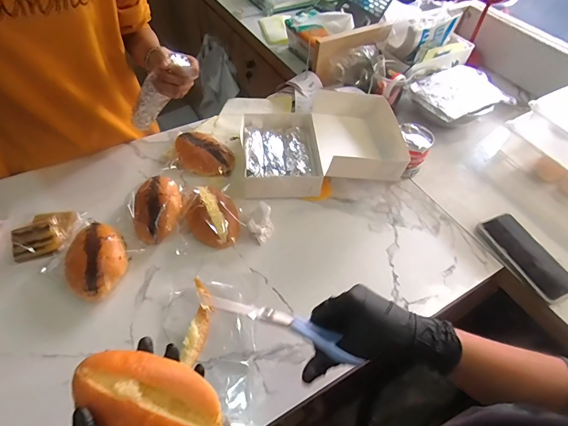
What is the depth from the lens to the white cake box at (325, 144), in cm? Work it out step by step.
Edges: (243, 179), (407, 148)
True size across the line of sight ≈ 33.6 cm
Apparent size = √((407 − 243)² + (179 − 148)²) = 167 px
Focal length ≈ 350 px
Distance = focal length × true size ÷ apparent size = 350 × 33.6 ÷ 167 = 70.4 cm
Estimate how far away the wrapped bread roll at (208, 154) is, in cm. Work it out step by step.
Edges: (174, 146), (235, 163)
True size across the line of sight ≈ 12.7 cm
Apparent size = √((235 − 174)² + (163 − 146)²) = 63 px
Distance = focal length × true size ÷ apparent size = 350 × 12.7 ÷ 63 = 70.6 cm
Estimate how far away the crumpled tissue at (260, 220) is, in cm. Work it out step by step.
Edges: (260, 200), (260, 244)
True size across the line of sight ≈ 7.6 cm
Apparent size = 244 − 200 = 44 px
Distance = focal length × true size ÷ apparent size = 350 × 7.6 ÷ 44 = 60.5 cm
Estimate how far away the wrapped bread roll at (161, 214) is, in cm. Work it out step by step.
Edges: (156, 175), (156, 244)
True size across the line of sight ≈ 12.0 cm
Apparent size = 244 − 175 = 69 px
Distance = focal length × true size ÷ apparent size = 350 × 12.0 ÷ 69 = 60.9 cm
